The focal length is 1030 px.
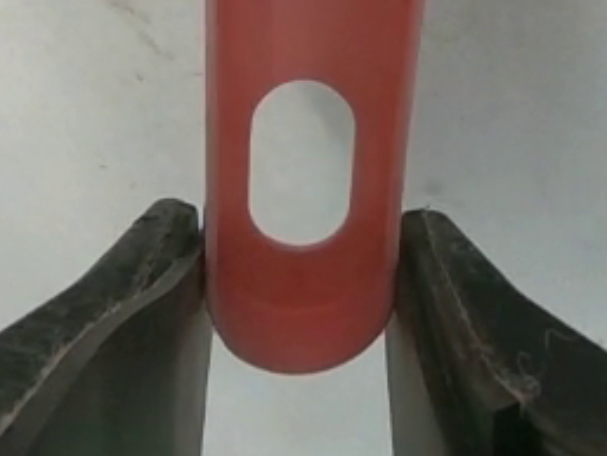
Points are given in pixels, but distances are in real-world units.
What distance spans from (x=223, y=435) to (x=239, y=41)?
0.172m

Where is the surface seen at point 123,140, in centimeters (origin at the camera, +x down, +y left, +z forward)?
(-1.8, 3.5, 20.3)

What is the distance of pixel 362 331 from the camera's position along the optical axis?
138 millimetres

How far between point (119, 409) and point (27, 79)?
129mm

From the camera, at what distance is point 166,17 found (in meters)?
0.182

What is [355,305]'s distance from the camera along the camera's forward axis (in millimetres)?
136

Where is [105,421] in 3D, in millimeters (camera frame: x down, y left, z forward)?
(13, 14, 74)

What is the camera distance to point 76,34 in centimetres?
18.5

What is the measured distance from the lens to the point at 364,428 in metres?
0.271

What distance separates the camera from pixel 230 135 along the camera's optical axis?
12.5 centimetres

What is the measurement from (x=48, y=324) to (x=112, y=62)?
10.1cm

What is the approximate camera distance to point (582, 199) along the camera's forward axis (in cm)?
21.3

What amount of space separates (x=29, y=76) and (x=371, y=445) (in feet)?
0.451

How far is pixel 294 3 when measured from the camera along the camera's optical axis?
0.381 feet

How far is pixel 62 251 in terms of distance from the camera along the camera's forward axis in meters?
0.225

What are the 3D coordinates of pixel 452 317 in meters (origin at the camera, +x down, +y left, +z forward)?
(0.008, -0.014, 0.099)
